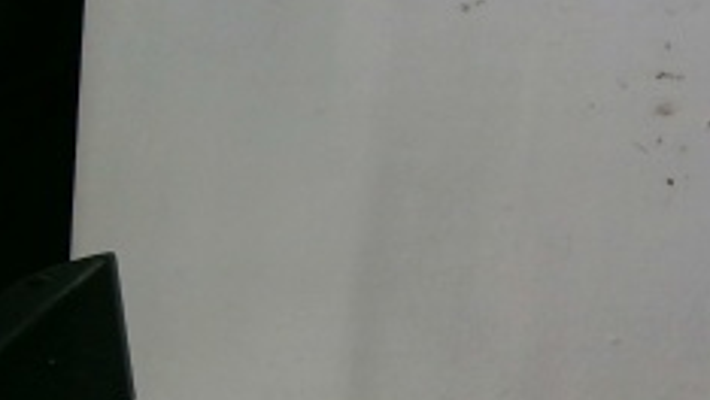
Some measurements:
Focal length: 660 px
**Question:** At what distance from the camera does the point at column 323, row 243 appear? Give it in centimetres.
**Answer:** 20.8 cm

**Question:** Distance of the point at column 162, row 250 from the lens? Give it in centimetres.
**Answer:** 21.2 cm

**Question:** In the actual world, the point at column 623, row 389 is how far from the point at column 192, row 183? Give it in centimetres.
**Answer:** 15.0 cm

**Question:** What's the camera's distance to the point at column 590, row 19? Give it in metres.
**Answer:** 0.204 m

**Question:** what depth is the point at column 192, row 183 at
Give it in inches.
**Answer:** 8.4 in

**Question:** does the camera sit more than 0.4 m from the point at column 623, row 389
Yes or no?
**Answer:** no

